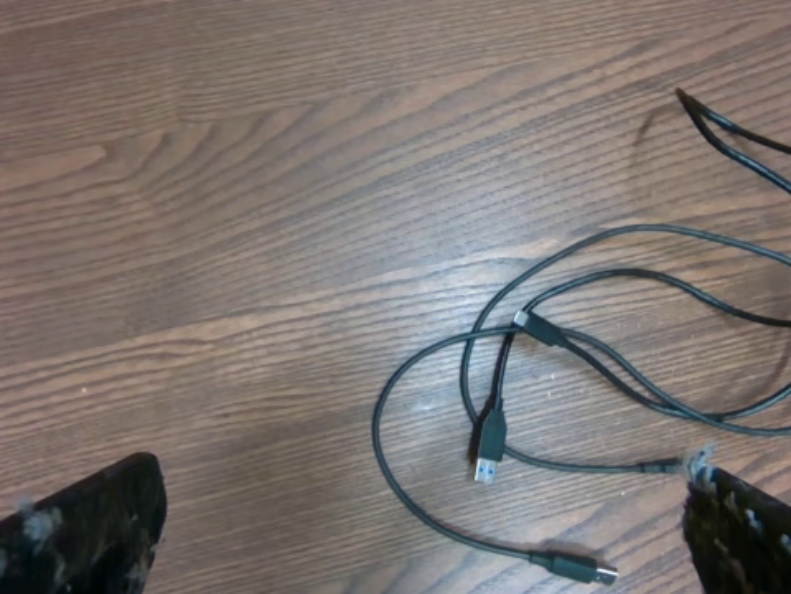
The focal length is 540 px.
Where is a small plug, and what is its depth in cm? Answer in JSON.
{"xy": [491, 429], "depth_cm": 30.5}
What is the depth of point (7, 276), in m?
0.312
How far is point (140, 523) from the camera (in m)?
0.088
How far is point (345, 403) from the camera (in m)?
0.315
